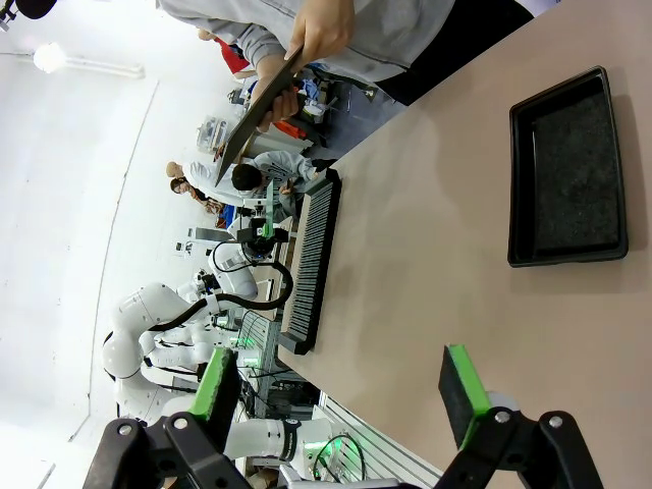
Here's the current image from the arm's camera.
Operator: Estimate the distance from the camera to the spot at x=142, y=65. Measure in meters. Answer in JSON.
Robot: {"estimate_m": 4.81}
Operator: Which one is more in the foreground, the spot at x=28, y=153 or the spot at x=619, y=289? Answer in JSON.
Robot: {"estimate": "spot at x=619, y=289"}
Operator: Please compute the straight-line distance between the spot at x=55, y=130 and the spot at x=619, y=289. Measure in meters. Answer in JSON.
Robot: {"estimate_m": 6.32}
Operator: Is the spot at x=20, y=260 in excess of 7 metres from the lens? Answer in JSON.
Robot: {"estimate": false}
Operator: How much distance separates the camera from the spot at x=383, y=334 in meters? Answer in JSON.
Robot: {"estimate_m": 0.60}
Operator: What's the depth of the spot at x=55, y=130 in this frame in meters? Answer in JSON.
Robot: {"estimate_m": 4.30}
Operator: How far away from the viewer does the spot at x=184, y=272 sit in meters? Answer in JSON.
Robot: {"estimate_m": 5.14}
